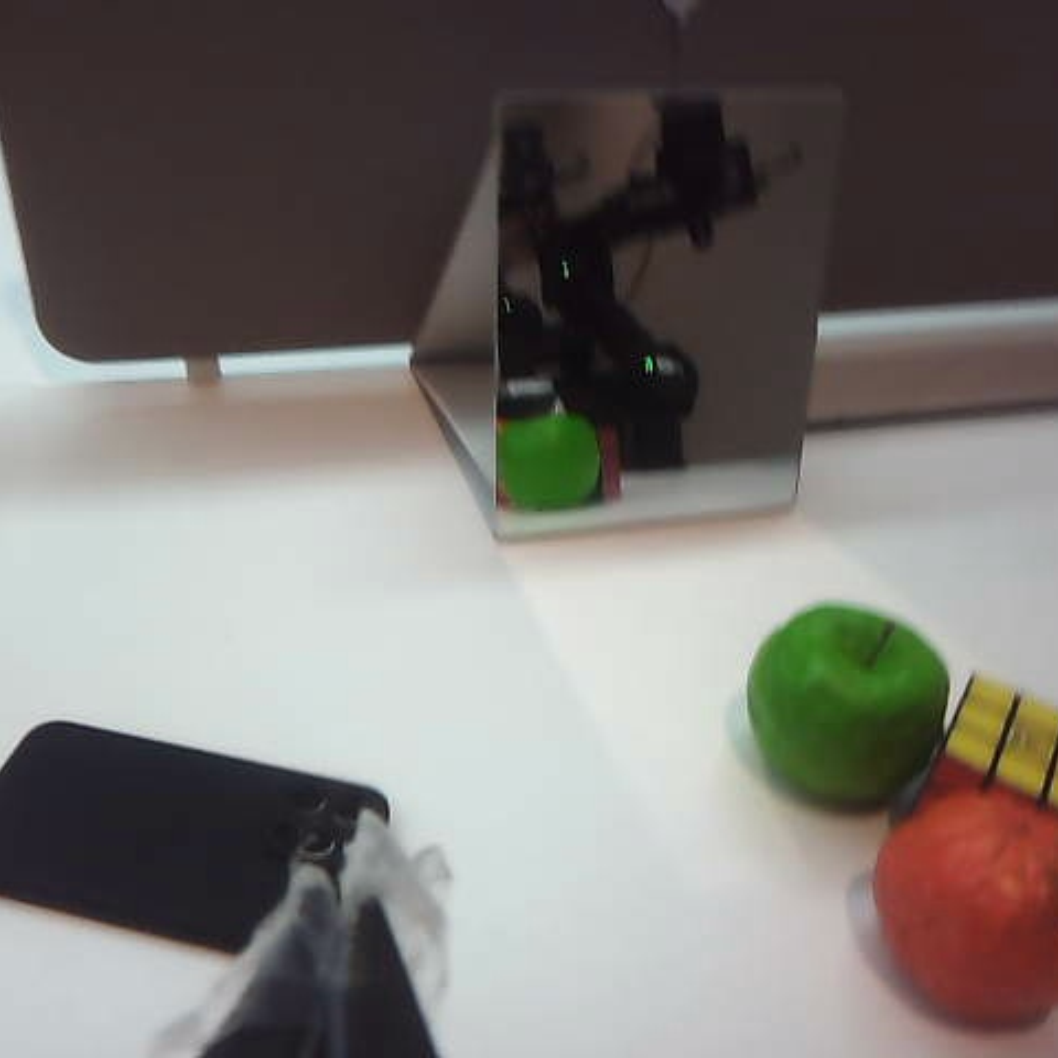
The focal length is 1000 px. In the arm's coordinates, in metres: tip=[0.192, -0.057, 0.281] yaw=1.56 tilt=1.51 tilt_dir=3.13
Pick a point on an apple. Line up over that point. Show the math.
Apple: at (847, 702)
Where the gripper would land: below the image
Gap right in the image ≈ 0.177 m
Gap up in the image ≈ 0.248 m
Image right, in the arm's axes = (cos(yaw), sin(yaw)) = (cos(1.56), sin(1.56)) = (0.011, 1.000)
Image up, in the arm's axes = (-sin(yaw), cos(yaw)) = (-1.000, 0.011)
Move = gap right · image right + gap up · image up = 0.177 · (0.011, 1.000) + 0.248 · (-1.000, 0.011) = (-0.246, 0.180) m
Target = tip + move = (0.192, -0.057) + (-0.246, 0.180) = (-0.054, 0.123) m
Distance to move = √((-0.246)² + 0.180²) = 0.305 m
Lined up before moving (within 0.02 m)? 0.305 ≥ 0.02, so no
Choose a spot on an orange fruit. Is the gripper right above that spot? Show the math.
Orange fruit: at (988, 904)
Where the gripper would land: below the image
Gap right in the image ≈ 0.197 m
Gap up in the image ≈ 0.159 m
Image right, in the arm's axes = (cos(yaw), sin(yaw)) = (cos(1.56), sin(1.56)) = (0.011, 1.000)
Image up, in the arm's axes = (-sin(yaw), cos(yaw)) = (-1.000, 0.011)
Move = gap right · image right + gap up · image up = 0.197 · (0.011, 1.000) + 0.159 · (-1.000, 0.011) = (-0.157, 0.199) m
Target = tip + move = (0.192, -0.057) + (-0.157, 0.199) = (0.035, 0.142) m
Distance to move = √((-0.157)² + 0.199²) = 0.253 m
Lined up (within 0.02 m)? 0.253 ≥ 0.02, so no
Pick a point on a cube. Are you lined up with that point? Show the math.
Cube: at (1030, 750)
Where the gripper would land: below the image
Gap right in the image ≈ 0.247 m
Gap up in the image ≈ 0.233 m
Image right, in the arm's axes = (cos(yaw), sin(yaw)) = (cos(1.56), sin(1.56)) = (0.011, 1.000)
Image up, in the arm's axes = (-sin(yaw), cos(yaw)) = (-1.000, 0.011)
Move = gap right · image right + gap up · image up = 0.247 · (0.011, 1.000) + 0.233 · (-1.000, 0.011) = (-0.230, 0.250) m
Target = tip + move = (0.192, -0.057) + (-0.230, 0.250) = (-0.038, 0.193) m
Distance to move = √((-0.230)² + 0.250²) = 0.340 m
Lined up (within 0.02 m)? 0.340 ≥ 0.02, so no
